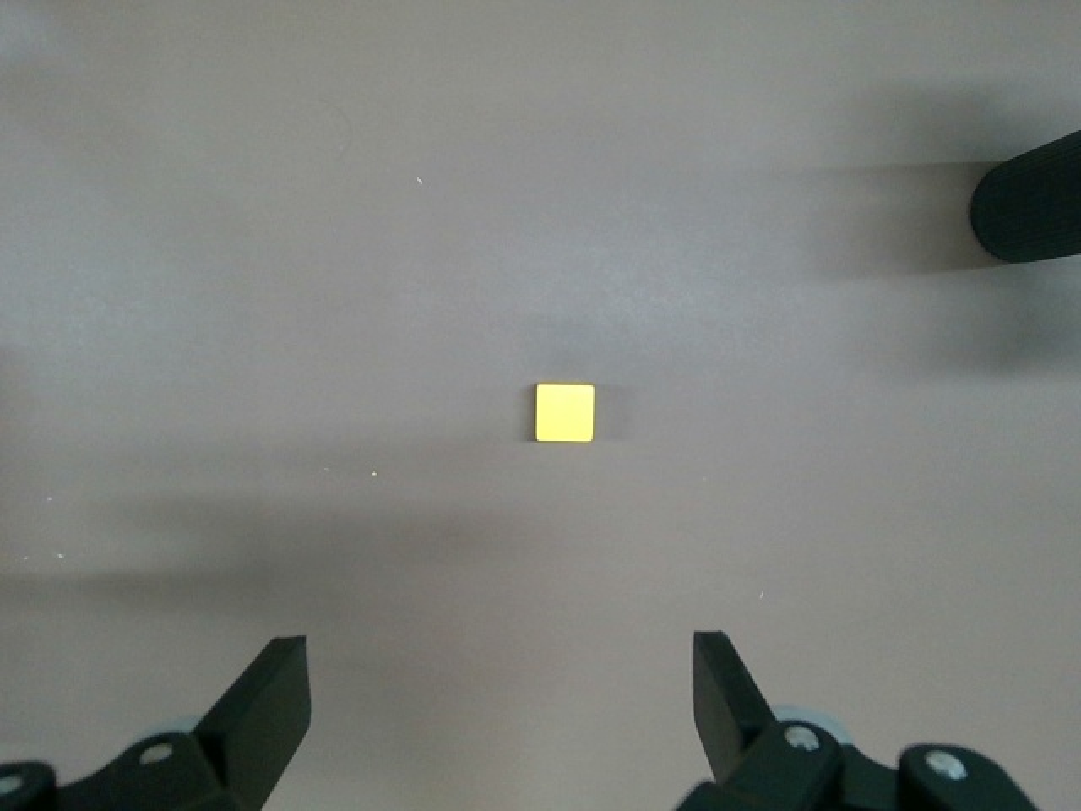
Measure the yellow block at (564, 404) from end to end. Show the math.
True span ≈ 5.0 cm
Endpoints: (564, 384), (564, 441)
Span in the image = 441 − 384 = 57 px
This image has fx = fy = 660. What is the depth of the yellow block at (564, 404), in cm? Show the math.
Depth = focal length × true span / span in the image = 660 × 5.0 / 57 = 57.9 cm
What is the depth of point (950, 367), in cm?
61.4
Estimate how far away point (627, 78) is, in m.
0.59
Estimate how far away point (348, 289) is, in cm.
60.5
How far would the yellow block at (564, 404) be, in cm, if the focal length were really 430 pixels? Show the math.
Depth = focal length × true span / span in the image = 430 × 5.0 / 57 = 37.7 cm
